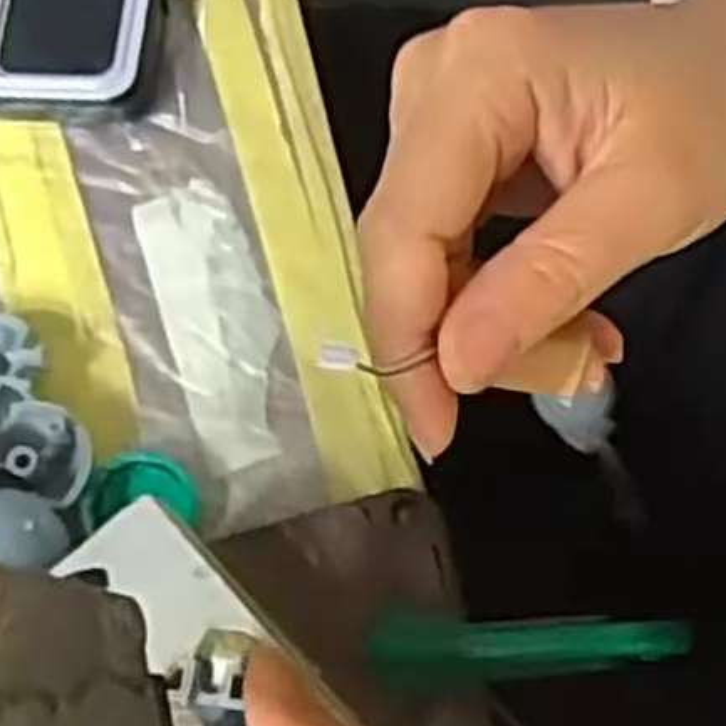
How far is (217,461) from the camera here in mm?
410

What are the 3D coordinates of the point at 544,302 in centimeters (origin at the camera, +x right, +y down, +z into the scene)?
(3.5, -1.2, 24.1)

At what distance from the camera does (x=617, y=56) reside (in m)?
0.25

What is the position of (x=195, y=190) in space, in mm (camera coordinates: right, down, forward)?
(-56, -60, 438)

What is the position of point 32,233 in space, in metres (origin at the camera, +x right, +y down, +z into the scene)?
(-0.111, -0.045, 0.442)

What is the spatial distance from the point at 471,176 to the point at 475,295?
0.02 metres

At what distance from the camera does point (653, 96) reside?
245 millimetres

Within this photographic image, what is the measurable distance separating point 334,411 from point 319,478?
0.071 feet

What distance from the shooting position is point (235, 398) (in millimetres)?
415

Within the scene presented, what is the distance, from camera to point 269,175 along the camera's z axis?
43.0cm

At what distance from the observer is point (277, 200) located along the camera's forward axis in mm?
427

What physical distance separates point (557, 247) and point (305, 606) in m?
0.16

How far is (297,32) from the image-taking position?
0.45 metres

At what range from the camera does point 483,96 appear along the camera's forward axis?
0.24 meters

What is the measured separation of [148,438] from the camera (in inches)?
16.31
